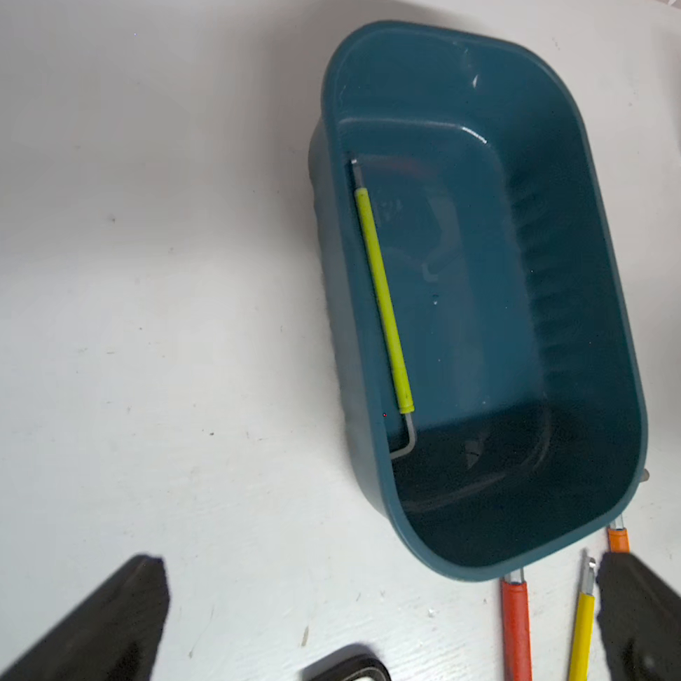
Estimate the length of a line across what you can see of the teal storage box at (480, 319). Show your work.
Actual span: about 24.5 cm
Endpoints: (437, 28), (517, 568)
Span in the image = sqrt((517 - 437)^2 + (568 - 28)^2) = 546 px
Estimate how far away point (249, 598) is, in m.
0.219
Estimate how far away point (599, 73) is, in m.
0.406
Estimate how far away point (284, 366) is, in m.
0.245
